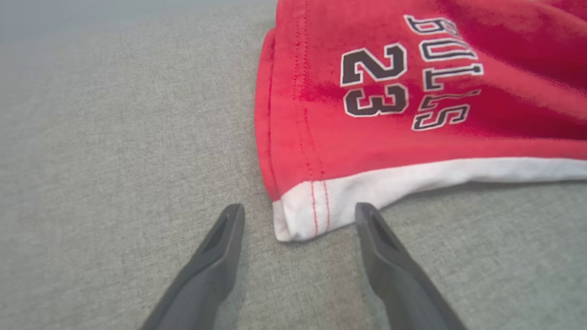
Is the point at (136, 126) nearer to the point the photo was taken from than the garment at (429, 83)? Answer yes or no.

no

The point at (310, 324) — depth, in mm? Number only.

90

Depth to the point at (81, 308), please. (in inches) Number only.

3.7

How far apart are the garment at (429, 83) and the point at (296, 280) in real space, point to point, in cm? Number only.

9.7

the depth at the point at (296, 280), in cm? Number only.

9.8

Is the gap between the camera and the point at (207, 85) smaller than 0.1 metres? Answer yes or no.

no

